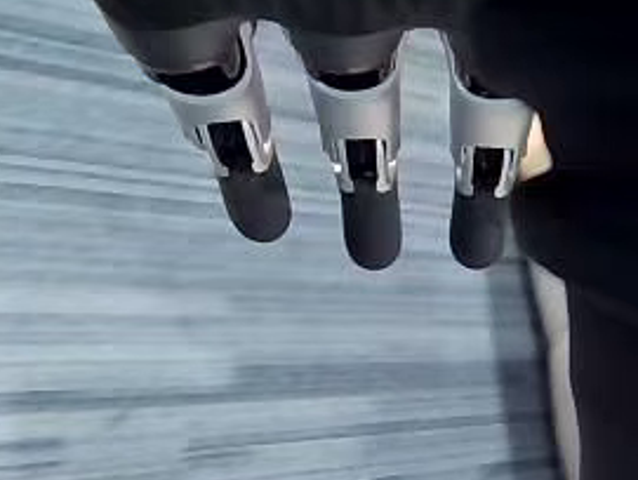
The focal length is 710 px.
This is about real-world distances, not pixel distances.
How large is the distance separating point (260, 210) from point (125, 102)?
0.547 m

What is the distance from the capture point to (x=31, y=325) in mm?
618

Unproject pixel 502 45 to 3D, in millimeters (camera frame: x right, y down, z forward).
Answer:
(17, -18, 69)

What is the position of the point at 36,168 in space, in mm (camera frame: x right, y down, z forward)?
(-213, -50, 660)

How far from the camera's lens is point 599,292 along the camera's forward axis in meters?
0.065

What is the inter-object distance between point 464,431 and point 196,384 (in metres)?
0.257

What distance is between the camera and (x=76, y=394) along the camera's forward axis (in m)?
0.609

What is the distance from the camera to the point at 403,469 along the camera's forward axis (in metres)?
0.654

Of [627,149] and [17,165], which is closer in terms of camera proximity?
[627,149]

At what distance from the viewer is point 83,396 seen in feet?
2.002

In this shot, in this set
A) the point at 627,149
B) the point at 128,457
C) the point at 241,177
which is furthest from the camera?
the point at 128,457

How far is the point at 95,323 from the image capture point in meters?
0.631

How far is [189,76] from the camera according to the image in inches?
5.30

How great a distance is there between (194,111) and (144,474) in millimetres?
516

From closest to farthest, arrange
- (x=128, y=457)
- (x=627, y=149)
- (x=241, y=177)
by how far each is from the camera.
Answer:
(x=627, y=149)
(x=241, y=177)
(x=128, y=457)

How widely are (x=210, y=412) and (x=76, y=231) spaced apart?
17.8 centimetres

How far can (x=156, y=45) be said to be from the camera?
115 mm

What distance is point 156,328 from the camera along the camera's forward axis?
644 millimetres

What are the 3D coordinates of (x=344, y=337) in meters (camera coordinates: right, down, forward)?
(0.023, 0.093, 0.689)

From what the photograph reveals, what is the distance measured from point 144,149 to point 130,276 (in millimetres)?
115

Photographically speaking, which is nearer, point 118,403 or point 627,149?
point 627,149

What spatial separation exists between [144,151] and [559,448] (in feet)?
1.625
